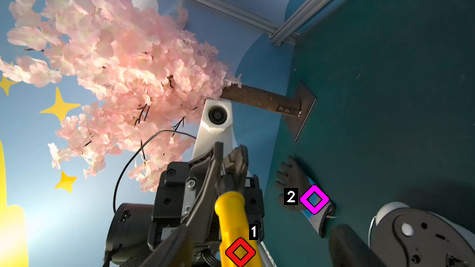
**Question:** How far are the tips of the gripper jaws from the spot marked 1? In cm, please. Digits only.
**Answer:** 0.8

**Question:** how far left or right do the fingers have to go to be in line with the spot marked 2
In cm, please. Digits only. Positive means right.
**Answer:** 12.9

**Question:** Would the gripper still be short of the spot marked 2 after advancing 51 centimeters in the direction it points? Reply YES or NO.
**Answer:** NO

